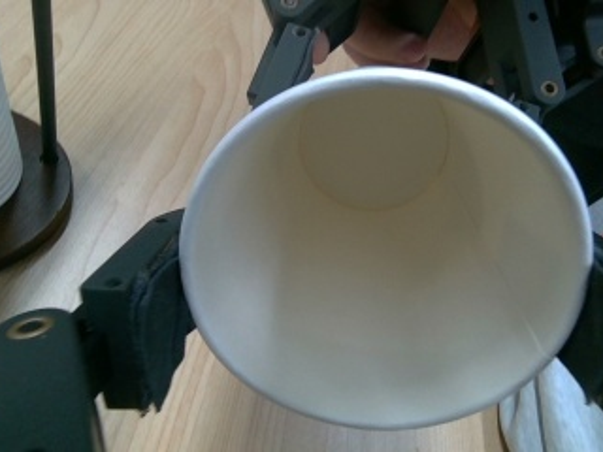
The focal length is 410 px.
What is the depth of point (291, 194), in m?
0.125
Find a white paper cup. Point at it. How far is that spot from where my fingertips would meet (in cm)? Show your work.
Where the fingertips would meet: at (351, 233), depth ≈ 11.2 cm
White paper cup: at (385, 249), depth ≈ 12.4 cm
Ahead = object depth − fingertip depth = 12.4 − 11.2 = 1.2 cm
Right of the fingertips ≈ 1.2 cm
Down from the fingertips ≈ 0.5 cm
Straight-line distance = √(ahead² + right² + down²) = √(1.2² + 1.2² + 0.5²) = 1.8 cm
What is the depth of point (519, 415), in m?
0.236
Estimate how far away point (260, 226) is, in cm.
10.0
